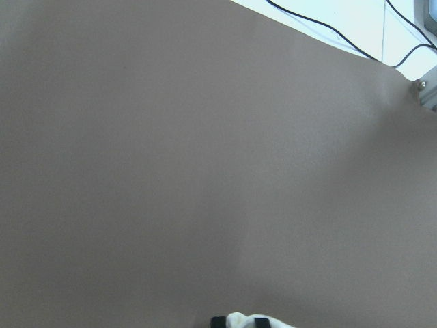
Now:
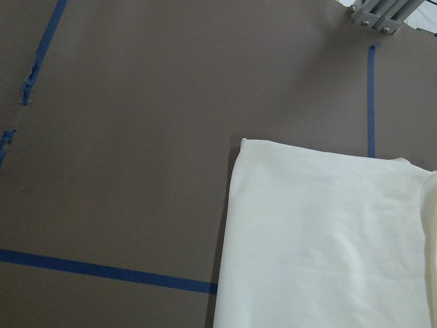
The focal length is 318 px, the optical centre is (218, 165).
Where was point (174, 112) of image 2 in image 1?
[97, 222]
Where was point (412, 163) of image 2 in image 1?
out of view
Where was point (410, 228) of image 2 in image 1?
out of view
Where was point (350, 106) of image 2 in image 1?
[417, 243]
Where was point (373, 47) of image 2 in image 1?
out of view
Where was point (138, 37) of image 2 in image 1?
[72, 79]
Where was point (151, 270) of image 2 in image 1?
out of view
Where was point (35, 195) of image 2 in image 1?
out of view
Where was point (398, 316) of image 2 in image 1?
out of view
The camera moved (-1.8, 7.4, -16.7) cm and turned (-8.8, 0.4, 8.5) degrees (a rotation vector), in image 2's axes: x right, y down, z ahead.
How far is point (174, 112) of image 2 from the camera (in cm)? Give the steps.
Match in image 1: (97, 222)
Lens distortion: small
Without the rotation = (97, 222) rotated by (8.8, -0.4, -8.5) degrees = (103, 190)
Parallax in y = 190 - 112 = 78 px
Pixels from centre = 190 - 165 = 25 px
Depth = (focal length * move down - pixels from centre * move ahead) / parallax = (318 * 7.4 - 25 * (-16.7)) / 78 = (2353.2 - (-417.5)) / 78 = 2770.7 / 78 = 35.5 cm
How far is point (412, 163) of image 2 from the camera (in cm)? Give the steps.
Match in image 1: out of view, so can't triangulate
Estimated depth ~ 40.2 cm
